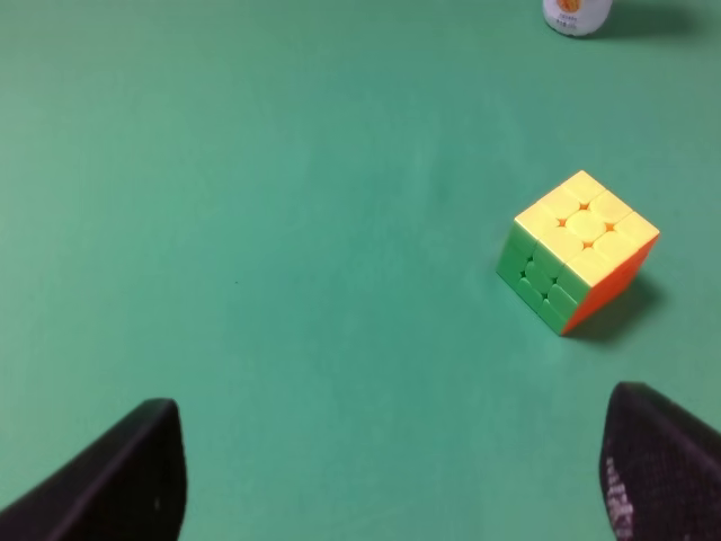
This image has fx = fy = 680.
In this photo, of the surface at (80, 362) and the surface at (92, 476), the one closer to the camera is the surface at (92, 476).
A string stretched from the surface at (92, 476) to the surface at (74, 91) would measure 42.7 cm.
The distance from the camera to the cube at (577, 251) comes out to 32.4 cm.
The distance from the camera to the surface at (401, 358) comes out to 35.0 cm.
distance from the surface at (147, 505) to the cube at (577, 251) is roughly 26.8 cm
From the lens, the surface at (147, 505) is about 9.4 cm away.
